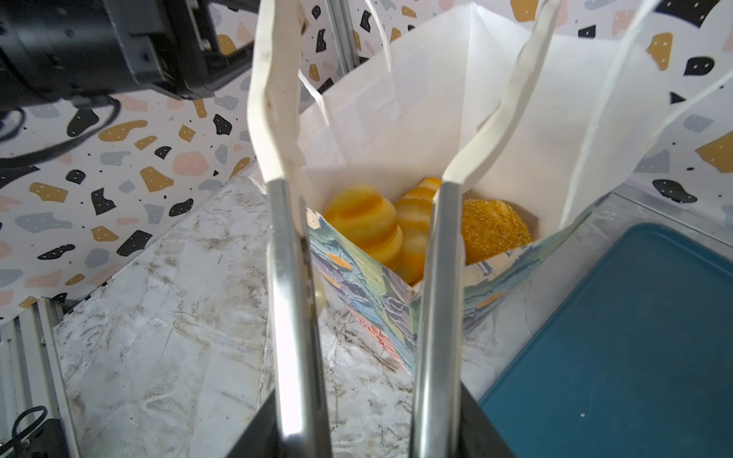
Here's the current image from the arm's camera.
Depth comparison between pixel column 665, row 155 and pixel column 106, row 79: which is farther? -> I'd go with pixel column 665, row 155.
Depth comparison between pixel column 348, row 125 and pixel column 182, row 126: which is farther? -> I'd go with pixel column 182, row 126.
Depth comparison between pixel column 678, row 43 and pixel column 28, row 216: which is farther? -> I'd go with pixel column 28, row 216.
